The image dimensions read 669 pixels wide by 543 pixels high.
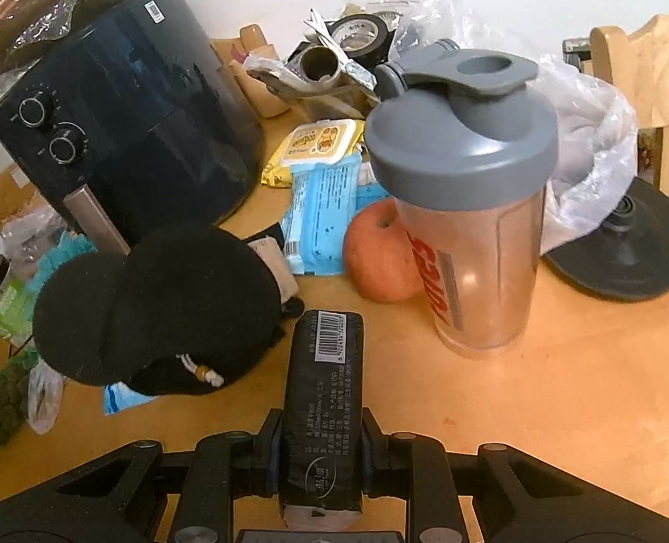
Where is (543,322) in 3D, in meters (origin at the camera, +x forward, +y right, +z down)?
(0.267, 0.147, 0.033)

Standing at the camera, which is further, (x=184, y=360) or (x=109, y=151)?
(x=109, y=151)

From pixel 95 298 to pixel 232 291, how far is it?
0.462ft

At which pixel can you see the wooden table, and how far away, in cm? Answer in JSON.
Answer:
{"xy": [576, 405], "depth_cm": 22.3}

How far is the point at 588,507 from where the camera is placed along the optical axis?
5.9cm

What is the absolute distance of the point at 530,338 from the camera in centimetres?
26.3

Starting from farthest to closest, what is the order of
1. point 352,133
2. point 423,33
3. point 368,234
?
point 352,133, point 423,33, point 368,234

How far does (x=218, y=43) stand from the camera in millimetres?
581

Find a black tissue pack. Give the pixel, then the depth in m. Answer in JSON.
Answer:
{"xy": [324, 405], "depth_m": 0.120}

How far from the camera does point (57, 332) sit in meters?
0.31

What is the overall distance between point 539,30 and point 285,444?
2.566ft

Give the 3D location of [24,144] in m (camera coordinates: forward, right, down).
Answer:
(0.328, -0.313, -0.141)

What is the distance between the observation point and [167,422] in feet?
1.03

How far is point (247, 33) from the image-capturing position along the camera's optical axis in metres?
0.57

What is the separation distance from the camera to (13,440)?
364 millimetres

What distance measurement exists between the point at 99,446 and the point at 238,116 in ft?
1.27

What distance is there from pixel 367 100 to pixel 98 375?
1.240 feet

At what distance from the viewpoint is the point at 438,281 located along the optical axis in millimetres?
219

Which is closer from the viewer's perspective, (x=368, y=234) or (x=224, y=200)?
(x=368, y=234)
